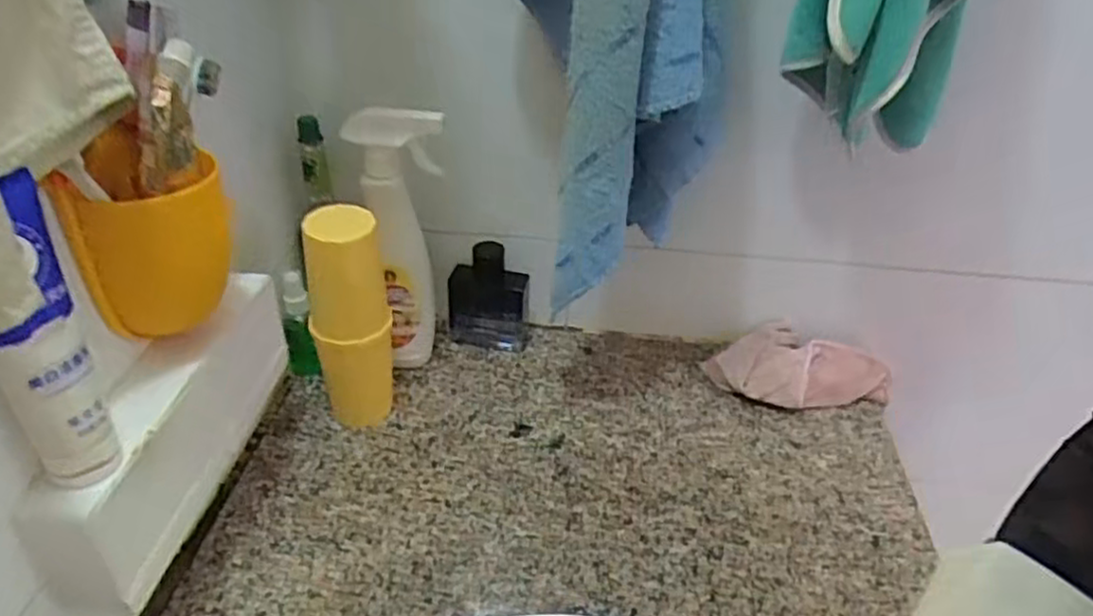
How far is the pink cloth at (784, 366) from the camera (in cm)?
77.8
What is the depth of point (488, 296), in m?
0.779
